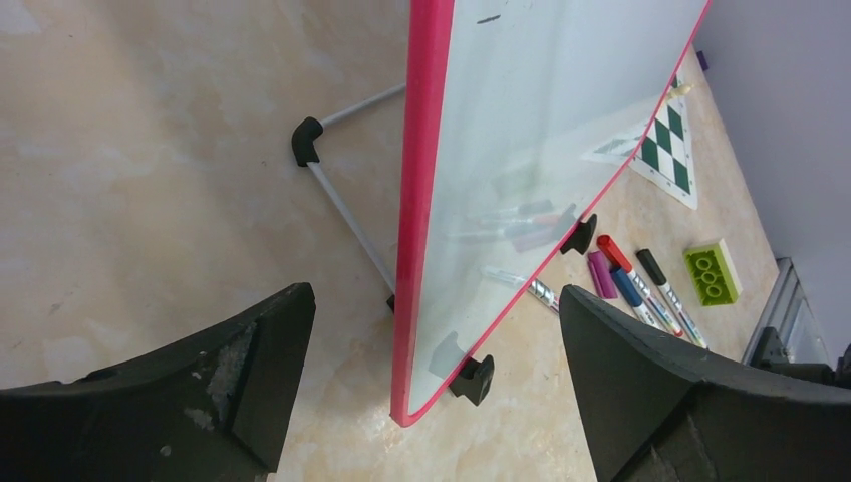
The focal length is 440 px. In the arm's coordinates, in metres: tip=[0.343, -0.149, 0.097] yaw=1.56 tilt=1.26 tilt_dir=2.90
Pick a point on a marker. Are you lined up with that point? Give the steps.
Marker: at (645, 256)
Spot straight below the gripper: (432, 297)
Gap right in the image ≈ 0.304 m
Gap up in the image ≈ 0.085 m
Image right, in the arm's axes = (cos(yaw), sin(yaw)) = (cos(1.56), sin(1.56)) = (0.011, 1.000)
Image up, in the arm's axes = (-sin(yaw), cos(yaw)) = (-1.000, 0.011)
Move = gap right × image right + gap up × image up = 0.304 × (0.011, 1.000) + 0.085 × (-1.000, 0.011) = (-0.082, 0.305) m
Target = tip + move = (0.343, -0.149) + (-0.082, 0.305) = (0.261, 0.156) m
Distance to move = √((-0.082)² + 0.305²) = 0.316 m
Lined up (within 0.02 m)? 0.316 ≥ 0.02, so no
